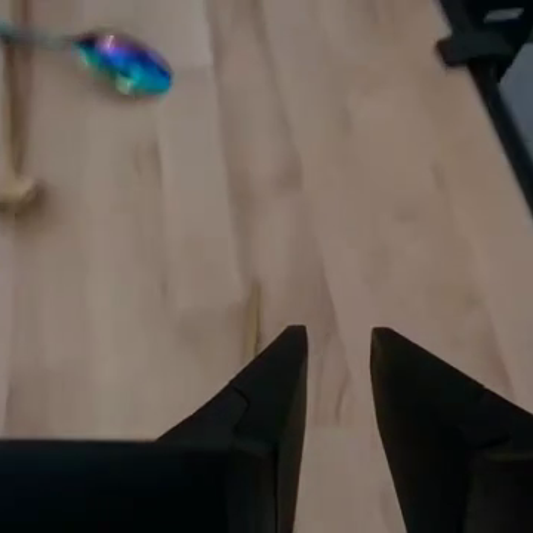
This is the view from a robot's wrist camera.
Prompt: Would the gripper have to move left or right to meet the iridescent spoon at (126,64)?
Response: left

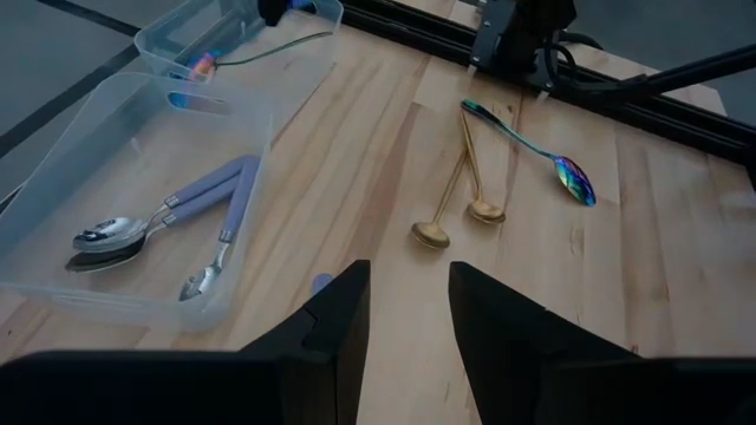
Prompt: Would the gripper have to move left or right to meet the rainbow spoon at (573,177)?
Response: right

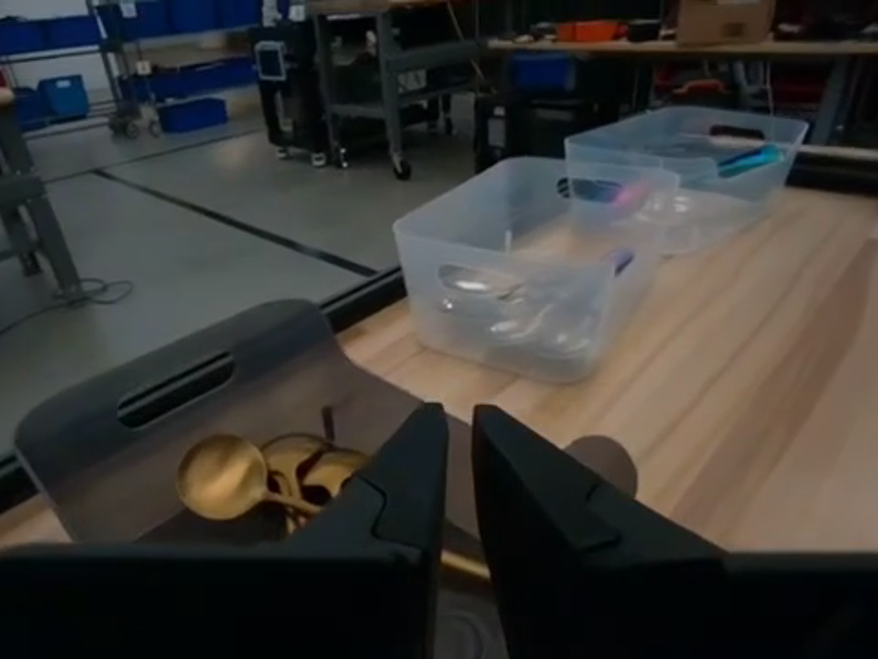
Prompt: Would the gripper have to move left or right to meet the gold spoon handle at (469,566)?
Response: right

